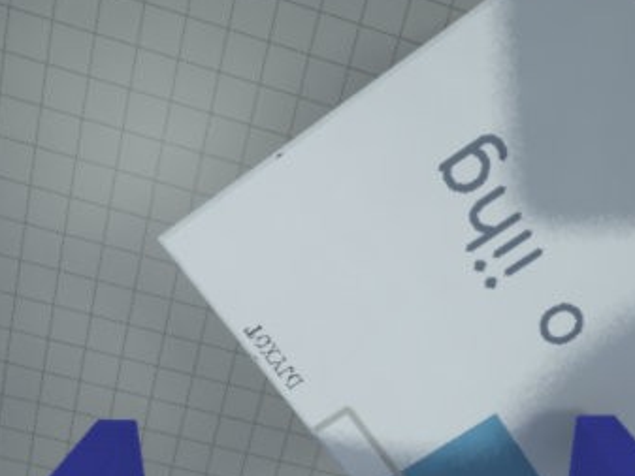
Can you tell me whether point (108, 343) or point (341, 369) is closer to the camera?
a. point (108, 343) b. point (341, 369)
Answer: b
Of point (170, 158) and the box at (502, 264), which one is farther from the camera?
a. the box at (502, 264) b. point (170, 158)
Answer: b
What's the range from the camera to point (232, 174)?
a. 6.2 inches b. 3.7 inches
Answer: a
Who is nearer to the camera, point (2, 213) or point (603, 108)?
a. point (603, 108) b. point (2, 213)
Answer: a
